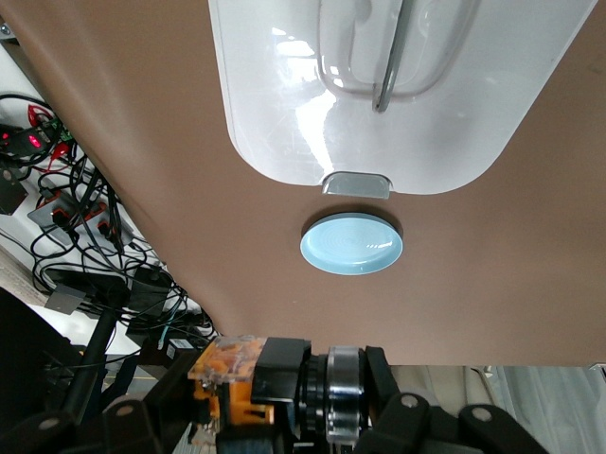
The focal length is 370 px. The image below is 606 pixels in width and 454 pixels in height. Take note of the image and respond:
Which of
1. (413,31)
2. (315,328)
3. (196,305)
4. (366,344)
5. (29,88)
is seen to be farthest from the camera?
(366,344)

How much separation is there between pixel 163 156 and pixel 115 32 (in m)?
0.182

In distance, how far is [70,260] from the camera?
0.824 meters

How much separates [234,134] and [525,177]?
1.474 ft

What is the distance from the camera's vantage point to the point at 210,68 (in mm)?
432

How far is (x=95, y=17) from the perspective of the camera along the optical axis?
1.285ft

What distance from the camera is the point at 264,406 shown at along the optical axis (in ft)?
0.397

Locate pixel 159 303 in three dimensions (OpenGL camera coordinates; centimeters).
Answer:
(-37.2, -19.1, -93.3)

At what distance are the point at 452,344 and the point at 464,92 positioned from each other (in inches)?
38.81

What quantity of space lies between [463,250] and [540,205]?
0.509 feet

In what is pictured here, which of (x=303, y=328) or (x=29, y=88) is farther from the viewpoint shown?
(x=303, y=328)

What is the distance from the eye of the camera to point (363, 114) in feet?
0.959

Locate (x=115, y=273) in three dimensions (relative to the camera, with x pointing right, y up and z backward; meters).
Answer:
(-0.449, -0.108, -0.865)

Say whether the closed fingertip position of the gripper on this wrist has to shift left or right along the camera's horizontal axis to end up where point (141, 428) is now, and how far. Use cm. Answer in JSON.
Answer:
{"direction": "left", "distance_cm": 3.4}

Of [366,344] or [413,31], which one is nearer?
[413,31]

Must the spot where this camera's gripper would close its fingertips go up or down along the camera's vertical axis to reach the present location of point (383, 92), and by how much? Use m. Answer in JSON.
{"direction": "up", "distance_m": 0.149}

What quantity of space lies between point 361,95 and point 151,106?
1.057 ft

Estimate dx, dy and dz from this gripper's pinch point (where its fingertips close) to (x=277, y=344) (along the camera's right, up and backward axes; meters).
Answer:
(0.000, 0.014, 0.021)

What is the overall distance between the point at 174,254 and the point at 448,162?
24.10 inches

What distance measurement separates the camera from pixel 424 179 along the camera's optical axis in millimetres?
340

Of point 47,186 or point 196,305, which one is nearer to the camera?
point 47,186

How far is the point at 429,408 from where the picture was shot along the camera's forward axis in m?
0.107

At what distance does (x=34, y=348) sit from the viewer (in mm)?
776

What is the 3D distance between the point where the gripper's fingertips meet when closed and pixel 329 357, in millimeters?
36

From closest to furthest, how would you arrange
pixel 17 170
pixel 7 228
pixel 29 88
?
pixel 29 88 → pixel 17 170 → pixel 7 228

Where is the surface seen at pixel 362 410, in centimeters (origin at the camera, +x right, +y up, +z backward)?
(1.9, -6.2, -12.3)

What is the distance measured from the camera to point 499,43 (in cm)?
24.3
